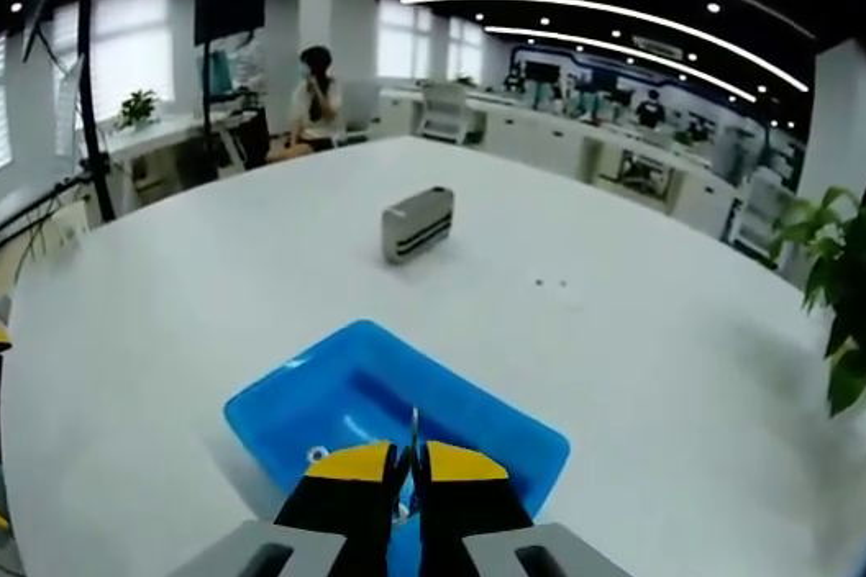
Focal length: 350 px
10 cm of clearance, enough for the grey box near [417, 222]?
yes

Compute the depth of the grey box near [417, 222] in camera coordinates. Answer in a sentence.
It's 40.0 cm away.

